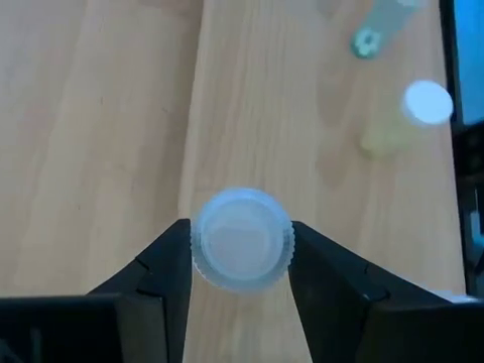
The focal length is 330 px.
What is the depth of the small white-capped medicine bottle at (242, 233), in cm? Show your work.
Actual size: about 3.2 cm
Opposite edges: (242, 188), (242, 291)
Apparent size = 291 - 188 = 103 px
Distance = focal length * actual size / apparent size = 330 * 3.2 / 103 = 10.3 cm
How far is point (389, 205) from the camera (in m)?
0.23
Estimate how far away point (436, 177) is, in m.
0.23
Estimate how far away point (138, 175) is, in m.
0.27
